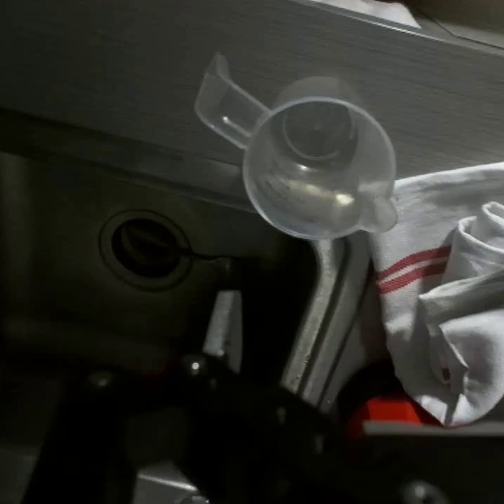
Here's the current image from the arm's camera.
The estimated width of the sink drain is 11.5 cm.
